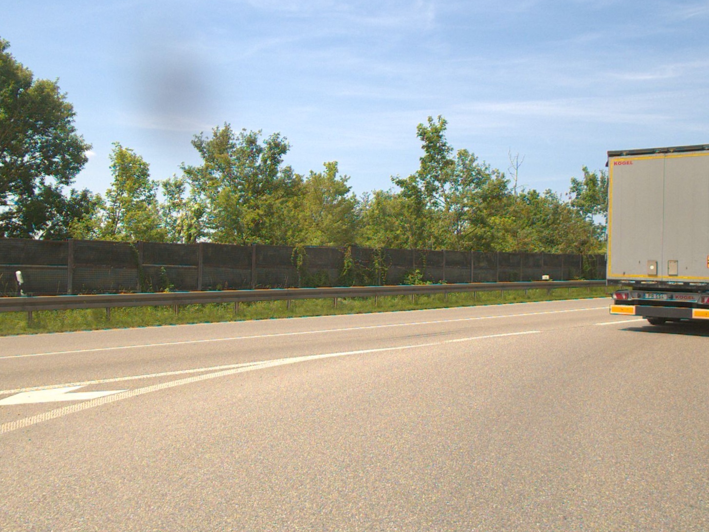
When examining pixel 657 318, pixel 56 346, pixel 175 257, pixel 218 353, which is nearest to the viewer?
pixel 218 353

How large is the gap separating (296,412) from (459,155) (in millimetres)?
31432

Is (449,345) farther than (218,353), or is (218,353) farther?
(449,345)

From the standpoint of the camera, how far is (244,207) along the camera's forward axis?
29.8 metres

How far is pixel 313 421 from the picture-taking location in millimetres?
7569

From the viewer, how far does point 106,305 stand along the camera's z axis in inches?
734

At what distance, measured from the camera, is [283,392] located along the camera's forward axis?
9.22 metres

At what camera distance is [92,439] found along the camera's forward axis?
22.0ft

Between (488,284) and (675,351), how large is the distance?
55.7 ft

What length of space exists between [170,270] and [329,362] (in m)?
11.2

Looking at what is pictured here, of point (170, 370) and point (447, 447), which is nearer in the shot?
point (447, 447)

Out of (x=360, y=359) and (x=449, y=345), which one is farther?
(x=449, y=345)

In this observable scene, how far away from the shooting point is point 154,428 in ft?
23.4

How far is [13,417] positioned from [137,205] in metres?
15.4

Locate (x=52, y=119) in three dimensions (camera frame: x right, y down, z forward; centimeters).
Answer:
(-1146, -528, 2934)

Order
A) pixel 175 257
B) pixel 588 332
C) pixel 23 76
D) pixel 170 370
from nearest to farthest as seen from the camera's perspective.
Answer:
pixel 170 370
pixel 588 332
pixel 175 257
pixel 23 76

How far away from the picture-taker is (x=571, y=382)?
10.4m

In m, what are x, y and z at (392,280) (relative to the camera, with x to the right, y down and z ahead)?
(1.39, 0.52, 29.09)

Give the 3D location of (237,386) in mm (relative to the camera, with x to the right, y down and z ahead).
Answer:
(-1438, 1412, 9622)

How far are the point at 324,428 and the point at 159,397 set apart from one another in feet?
7.83

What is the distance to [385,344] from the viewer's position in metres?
14.7

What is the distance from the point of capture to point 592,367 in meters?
12.0

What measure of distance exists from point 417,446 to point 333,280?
20.1 metres
